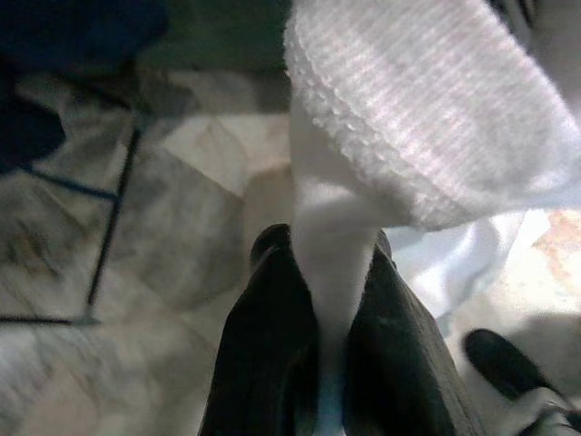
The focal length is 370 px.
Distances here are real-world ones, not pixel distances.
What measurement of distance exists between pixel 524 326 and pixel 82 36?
702 millimetres

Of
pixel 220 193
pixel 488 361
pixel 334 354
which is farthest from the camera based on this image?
pixel 220 193

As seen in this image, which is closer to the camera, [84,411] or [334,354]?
[334,354]

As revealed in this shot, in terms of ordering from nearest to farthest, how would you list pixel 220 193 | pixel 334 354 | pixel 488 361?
pixel 334 354 → pixel 488 361 → pixel 220 193

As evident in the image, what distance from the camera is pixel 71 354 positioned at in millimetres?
869

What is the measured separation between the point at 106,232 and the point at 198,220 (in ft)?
0.772

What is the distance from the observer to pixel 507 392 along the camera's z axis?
564mm

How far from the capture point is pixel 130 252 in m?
0.864

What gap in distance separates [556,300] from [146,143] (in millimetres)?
896

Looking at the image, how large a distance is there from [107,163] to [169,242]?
28.9 centimetres

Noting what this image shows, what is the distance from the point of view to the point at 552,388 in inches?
21.76

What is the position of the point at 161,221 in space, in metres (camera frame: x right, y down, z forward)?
(-0.306, 0.006, 0.850)

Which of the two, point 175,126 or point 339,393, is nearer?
point 339,393

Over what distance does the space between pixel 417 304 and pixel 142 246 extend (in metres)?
0.876

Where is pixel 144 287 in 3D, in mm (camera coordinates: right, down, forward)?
(-338, 156, 834)

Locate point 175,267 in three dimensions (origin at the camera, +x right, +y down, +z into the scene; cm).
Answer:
(-26.2, 10.8, 81.8)

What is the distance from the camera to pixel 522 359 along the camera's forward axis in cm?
56.6

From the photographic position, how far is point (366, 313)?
57mm

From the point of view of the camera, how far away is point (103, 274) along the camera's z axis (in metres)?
0.875

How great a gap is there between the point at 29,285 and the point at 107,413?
1.301 ft

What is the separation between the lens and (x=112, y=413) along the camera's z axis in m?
0.805

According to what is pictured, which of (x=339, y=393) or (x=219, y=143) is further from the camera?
(x=219, y=143)

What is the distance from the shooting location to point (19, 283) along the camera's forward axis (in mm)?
957
